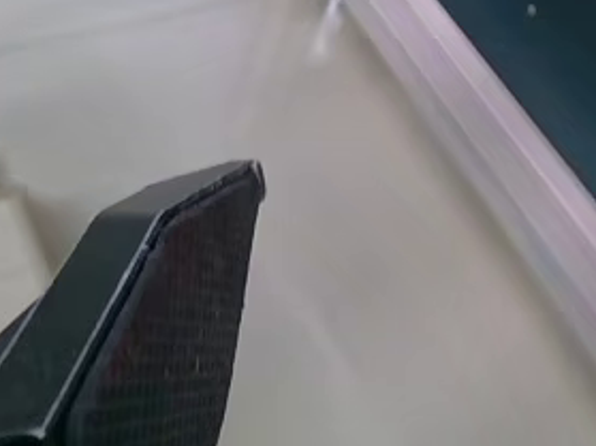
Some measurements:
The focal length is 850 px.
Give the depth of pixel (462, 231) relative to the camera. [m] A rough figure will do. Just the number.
0.25

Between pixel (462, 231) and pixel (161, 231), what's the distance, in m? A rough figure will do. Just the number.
0.19

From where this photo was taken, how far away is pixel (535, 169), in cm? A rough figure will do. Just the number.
24

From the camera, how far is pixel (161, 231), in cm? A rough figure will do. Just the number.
8

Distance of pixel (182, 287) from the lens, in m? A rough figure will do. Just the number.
0.08

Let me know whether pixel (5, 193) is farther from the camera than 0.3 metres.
No.

